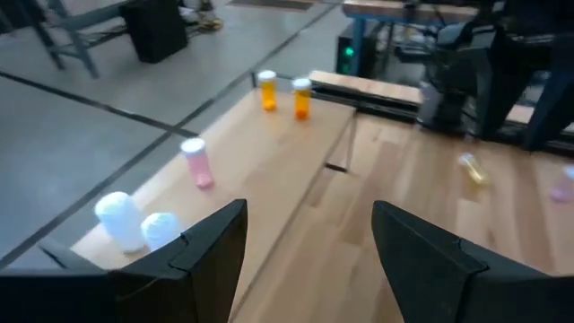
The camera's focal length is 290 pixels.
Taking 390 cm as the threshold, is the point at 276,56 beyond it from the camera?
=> Nope
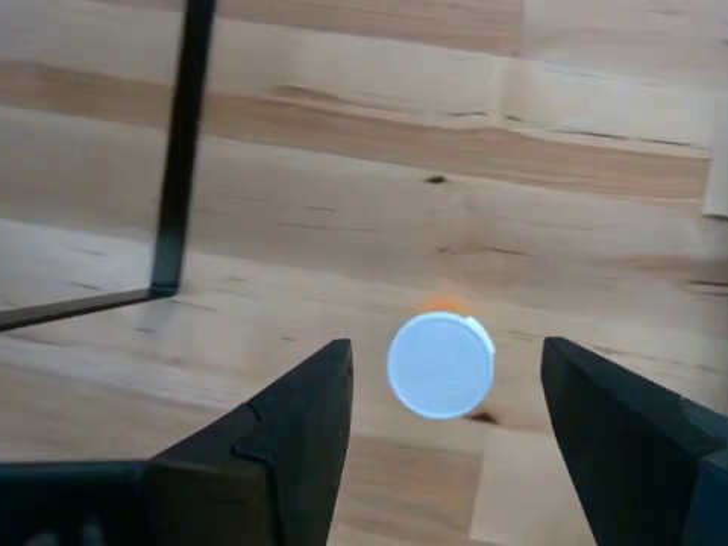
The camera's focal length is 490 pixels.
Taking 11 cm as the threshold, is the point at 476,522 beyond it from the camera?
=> Yep
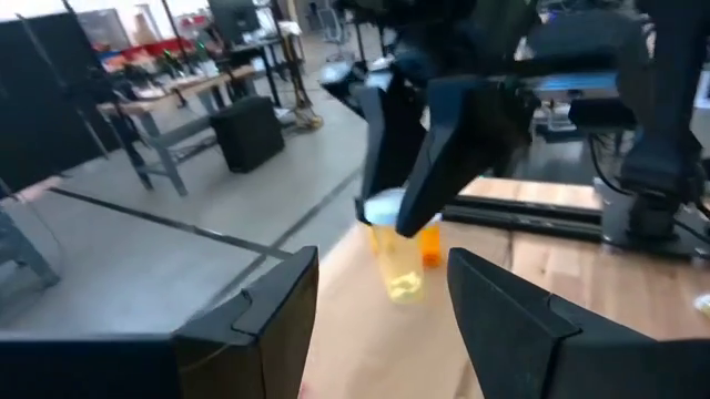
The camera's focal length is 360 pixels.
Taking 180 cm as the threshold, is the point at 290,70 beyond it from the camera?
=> Yep
